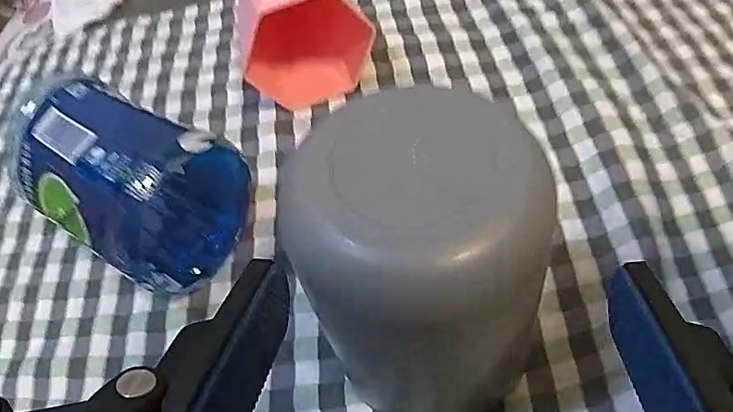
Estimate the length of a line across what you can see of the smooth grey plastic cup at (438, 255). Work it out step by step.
Physical size ~ 6.1 cm
Edges: (286, 255), (549, 255)
Size in the image = 549 - 286 = 263 px
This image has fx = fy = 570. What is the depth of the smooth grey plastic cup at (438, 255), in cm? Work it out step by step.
Distance = focal length * physical size / size in the image = 570 * 6.1 / 263 = 13.2 cm
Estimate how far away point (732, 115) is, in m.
0.280
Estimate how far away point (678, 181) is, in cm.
25.0
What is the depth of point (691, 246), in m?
0.225
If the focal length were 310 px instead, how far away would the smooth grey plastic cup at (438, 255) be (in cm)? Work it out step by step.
Distance = focal length * physical size / size in the image = 310 * 6.1 / 263 = 7.2 cm
